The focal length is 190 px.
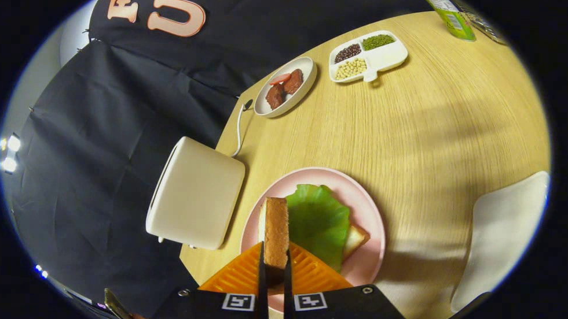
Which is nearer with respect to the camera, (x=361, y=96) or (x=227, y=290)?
(x=227, y=290)

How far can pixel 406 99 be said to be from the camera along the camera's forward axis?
0.193m

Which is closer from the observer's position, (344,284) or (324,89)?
(344,284)

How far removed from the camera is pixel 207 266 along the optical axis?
0.346m

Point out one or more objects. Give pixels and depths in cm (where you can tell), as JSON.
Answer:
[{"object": "green bottle", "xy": [449, 13]}, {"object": "white divided tray", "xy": [389, 59], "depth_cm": 22.2}, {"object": "round light wooden desk", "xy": [432, 125], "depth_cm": 15.6}, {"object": "ruffled bright green lettuce leaf", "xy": [317, 220], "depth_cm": 18.2}, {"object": "white cord", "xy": [238, 128]}, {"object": "round pale pink plate", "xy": [369, 223], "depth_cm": 15.1}]

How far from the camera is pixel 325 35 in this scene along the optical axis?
52.2 centimetres

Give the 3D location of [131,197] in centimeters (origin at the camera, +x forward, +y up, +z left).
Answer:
(69.9, -20.7, 75.3)

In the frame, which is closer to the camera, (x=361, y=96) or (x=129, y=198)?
(x=361, y=96)

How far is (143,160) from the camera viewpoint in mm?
779

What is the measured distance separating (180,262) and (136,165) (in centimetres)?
63.4

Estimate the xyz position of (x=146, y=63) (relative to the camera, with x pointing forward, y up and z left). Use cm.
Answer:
(76.0, 67.4, 80.4)

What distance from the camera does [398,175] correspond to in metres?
0.168

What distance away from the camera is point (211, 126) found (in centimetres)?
103.8

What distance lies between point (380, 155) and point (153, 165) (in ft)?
3.239

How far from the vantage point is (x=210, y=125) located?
3.397 ft

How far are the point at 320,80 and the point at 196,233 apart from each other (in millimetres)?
425

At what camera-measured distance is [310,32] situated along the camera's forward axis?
1.730ft

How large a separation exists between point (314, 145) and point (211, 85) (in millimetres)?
967
